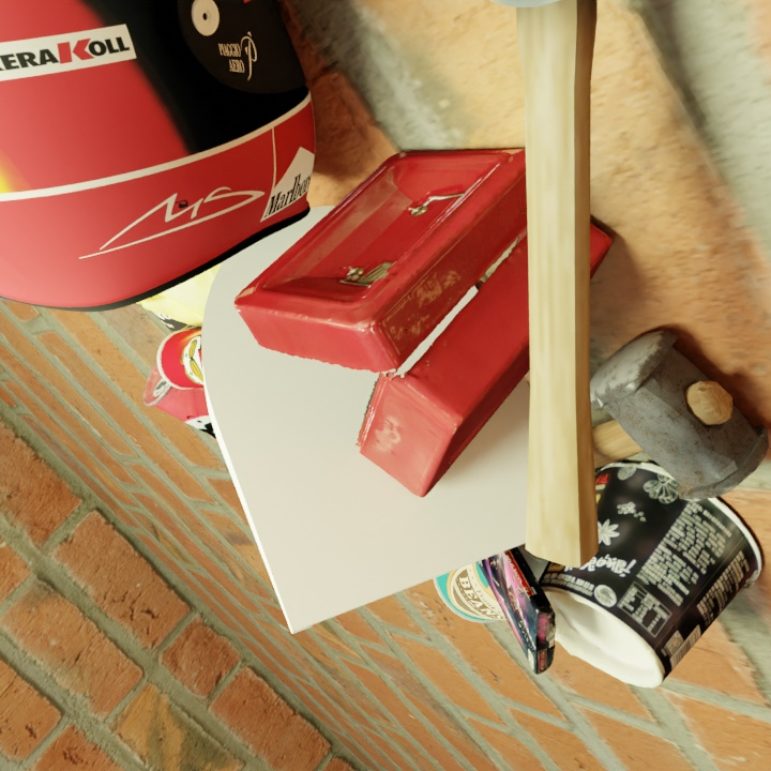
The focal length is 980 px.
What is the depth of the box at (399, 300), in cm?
55.6
